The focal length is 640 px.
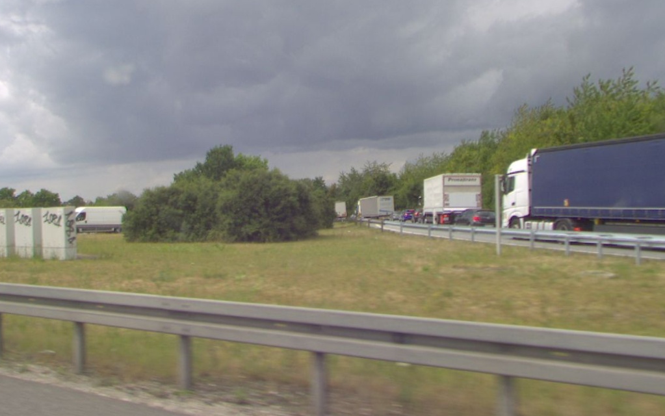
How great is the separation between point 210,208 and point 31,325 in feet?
82.3

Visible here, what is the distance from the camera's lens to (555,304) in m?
11.0

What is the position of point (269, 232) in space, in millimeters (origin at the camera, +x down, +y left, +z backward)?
(1123, 3106, -30557)

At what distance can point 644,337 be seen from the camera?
8.47 meters

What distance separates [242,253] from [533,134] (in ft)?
119

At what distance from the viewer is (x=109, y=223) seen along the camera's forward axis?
2173 inches

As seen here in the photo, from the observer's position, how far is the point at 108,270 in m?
17.1

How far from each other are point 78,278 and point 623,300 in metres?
11.9

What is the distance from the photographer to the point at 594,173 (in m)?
26.3

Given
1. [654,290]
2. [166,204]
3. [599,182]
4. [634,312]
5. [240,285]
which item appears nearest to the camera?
[634,312]

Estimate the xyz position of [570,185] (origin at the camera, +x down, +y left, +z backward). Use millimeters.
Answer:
(-886, -9724, -27447)

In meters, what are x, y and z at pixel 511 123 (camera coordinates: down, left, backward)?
(-9.55, -20.56, -76.69)

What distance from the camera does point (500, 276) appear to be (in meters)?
14.6

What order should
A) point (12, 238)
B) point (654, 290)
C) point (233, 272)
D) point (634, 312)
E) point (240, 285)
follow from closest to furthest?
point (634, 312), point (654, 290), point (240, 285), point (233, 272), point (12, 238)

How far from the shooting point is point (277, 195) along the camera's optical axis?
3053 centimetres

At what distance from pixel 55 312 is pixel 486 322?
608 centimetres

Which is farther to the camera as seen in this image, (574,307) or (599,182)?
(599,182)

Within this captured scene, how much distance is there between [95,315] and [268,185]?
82.7ft

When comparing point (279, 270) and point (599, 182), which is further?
point (599, 182)

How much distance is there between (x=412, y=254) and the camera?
72.5 ft

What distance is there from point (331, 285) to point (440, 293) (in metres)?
2.58

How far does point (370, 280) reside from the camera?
14360 mm

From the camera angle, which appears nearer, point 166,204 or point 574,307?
point 574,307
